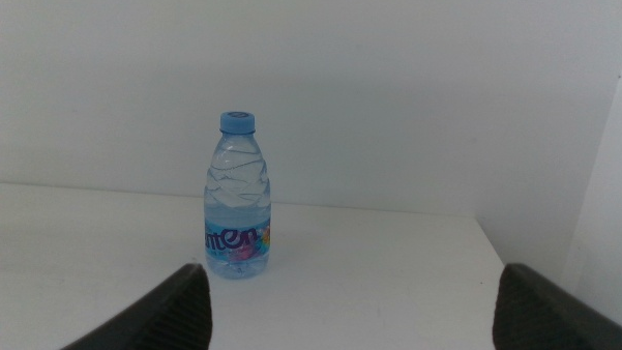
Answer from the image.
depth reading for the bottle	44.7 centimetres
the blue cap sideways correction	Left: 9.2 centimetres
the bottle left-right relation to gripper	Left
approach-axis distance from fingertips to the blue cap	32.1 centimetres
